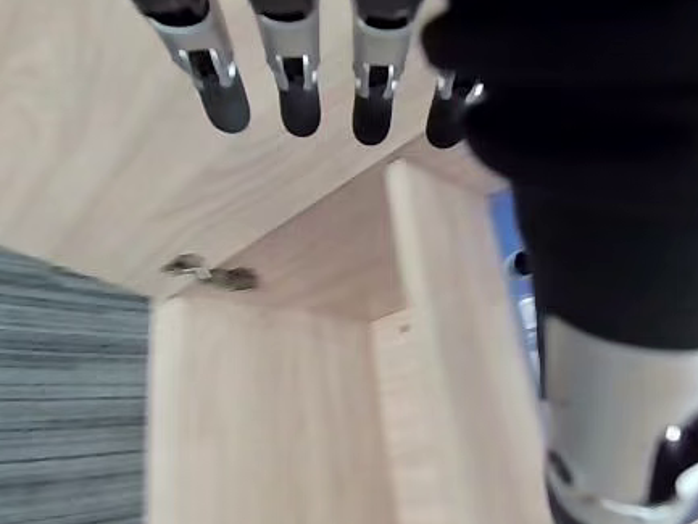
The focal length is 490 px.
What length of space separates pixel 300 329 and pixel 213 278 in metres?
0.201

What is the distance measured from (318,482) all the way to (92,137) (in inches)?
20.29

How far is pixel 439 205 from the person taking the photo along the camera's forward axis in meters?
0.365

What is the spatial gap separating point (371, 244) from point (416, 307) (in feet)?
0.529

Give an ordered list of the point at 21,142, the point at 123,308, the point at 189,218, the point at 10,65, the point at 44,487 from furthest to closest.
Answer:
the point at 123,308, the point at 44,487, the point at 189,218, the point at 21,142, the point at 10,65

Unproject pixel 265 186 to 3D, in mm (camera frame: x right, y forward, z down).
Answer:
(-65, 377, -60)

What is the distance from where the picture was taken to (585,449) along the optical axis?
9.1cm

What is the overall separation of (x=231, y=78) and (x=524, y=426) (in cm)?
31.8

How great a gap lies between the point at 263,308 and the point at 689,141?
0.660 m

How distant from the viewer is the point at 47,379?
577 millimetres

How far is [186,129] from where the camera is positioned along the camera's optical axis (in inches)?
12.84

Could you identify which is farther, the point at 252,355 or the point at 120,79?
the point at 252,355

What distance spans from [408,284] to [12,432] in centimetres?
47.9

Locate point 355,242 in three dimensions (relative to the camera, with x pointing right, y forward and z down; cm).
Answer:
(0.7, 47.4, -2.0)

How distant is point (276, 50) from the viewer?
0.144 meters

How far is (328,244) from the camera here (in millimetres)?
472

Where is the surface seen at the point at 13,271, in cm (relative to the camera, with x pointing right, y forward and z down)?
(-39.2, 58.9, 1.0)

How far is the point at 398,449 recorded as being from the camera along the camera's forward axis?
73.5 centimetres

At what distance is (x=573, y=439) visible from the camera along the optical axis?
0.299 feet

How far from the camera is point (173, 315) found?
2.048 ft

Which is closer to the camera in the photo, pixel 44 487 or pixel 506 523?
pixel 506 523

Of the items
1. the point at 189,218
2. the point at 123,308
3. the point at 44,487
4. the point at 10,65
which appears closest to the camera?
the point at 10,65

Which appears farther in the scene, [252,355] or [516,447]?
[252,355]
